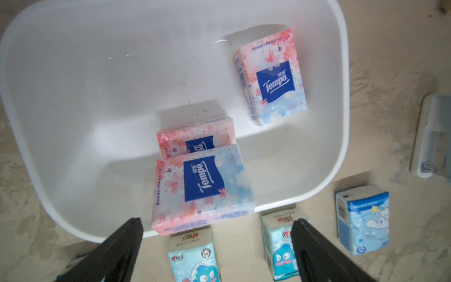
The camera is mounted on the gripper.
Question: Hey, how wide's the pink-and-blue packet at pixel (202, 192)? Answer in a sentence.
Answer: To fit around the pink-and-blue packet at pixel (202, 192), the fingers should spread 7.1 centimeters.

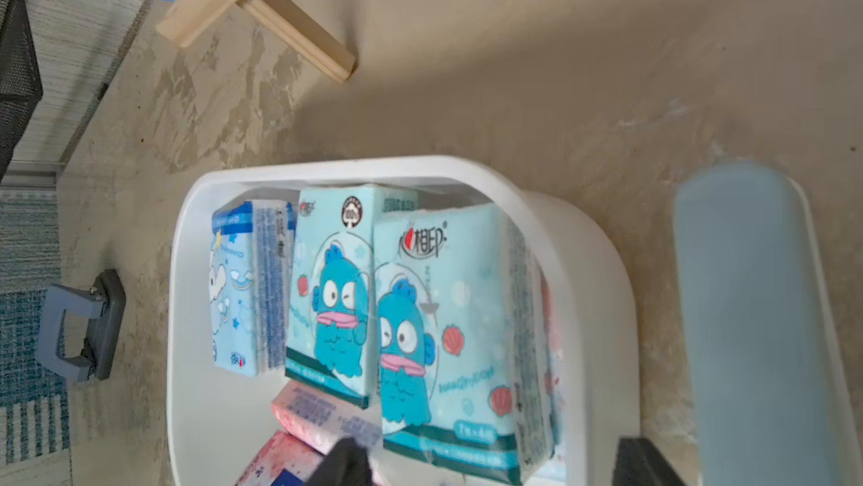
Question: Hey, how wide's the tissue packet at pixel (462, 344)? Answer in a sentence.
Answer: To fit around the tissue packet at pixel (462, 344), the fingers should spread 5.5 centimeters.

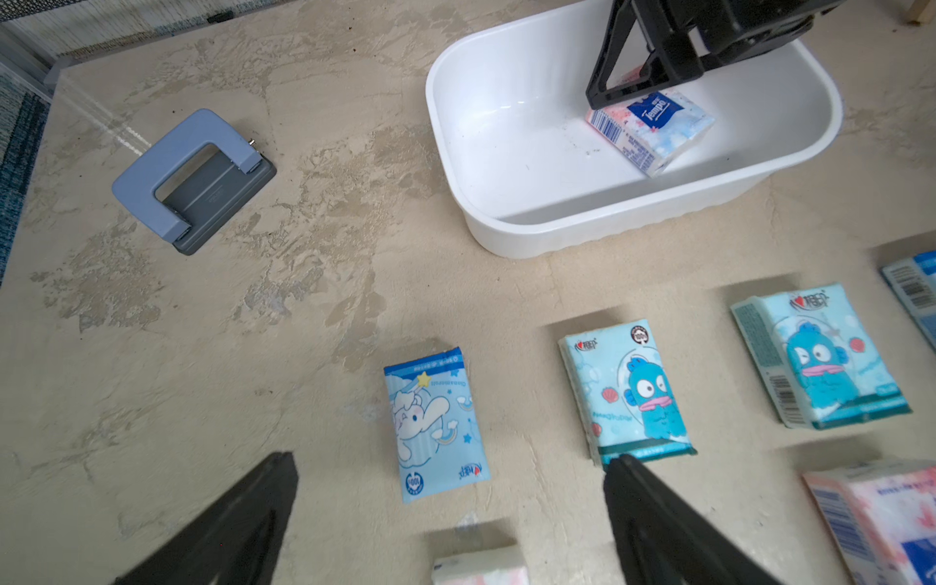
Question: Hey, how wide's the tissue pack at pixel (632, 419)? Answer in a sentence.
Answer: To fit around the tissue pack at pixel (632, 419), the fingers should spread 5.2 centimeters.

